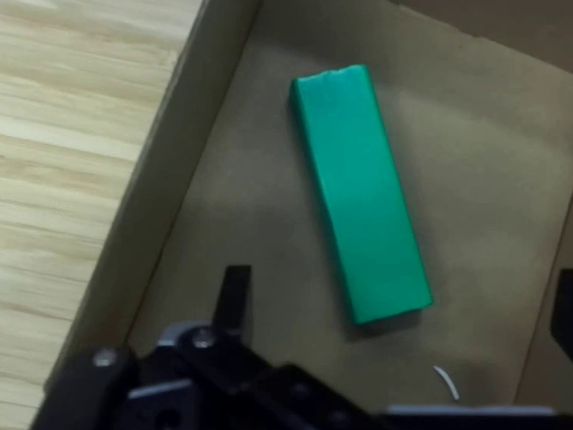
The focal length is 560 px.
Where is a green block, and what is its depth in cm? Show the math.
Pixel: (362, 196)
Edges: (325, 70), (392, 319)
Size in pixels = sqrt((392 - 325)**2 + (319 - 70)**2) = 258 px
Actual size ~ 8.9 cm
Depth = focal length * actual size / size in pixels = 560 * 8.9 / 258 = 19.3 cm
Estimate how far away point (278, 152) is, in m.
0.21
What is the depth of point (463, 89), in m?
0.22
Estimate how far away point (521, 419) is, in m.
0.10
